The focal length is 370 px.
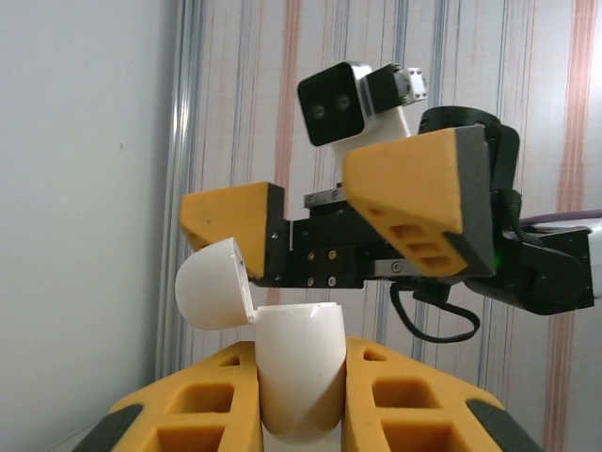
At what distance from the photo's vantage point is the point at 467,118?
24.8cm

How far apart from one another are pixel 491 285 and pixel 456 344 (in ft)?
1.567

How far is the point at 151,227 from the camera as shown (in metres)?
0.869

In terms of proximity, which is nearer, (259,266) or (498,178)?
(259,266)

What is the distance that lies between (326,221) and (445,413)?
0.519ft

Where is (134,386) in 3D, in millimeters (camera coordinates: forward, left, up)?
(857, 385, -383)

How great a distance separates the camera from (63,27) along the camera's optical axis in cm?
62.0

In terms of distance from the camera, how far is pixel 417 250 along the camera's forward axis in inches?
5.18

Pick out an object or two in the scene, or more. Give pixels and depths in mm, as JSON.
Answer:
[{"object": "case", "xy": [296, 363], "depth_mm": 73}]

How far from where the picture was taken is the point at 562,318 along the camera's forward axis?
0.614 m

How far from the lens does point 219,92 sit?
831 millimetres

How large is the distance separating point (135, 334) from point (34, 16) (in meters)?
0.648

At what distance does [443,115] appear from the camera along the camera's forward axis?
0.255 metres

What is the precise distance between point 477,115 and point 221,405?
251mm

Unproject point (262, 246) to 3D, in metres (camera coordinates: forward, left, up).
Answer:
(0.214, 0.020, -0.013)

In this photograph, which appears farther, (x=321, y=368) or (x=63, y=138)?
(x=63, y=138)

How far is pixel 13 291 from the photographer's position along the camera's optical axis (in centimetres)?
58.2

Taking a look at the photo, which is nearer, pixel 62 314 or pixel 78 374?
pixel 62 314
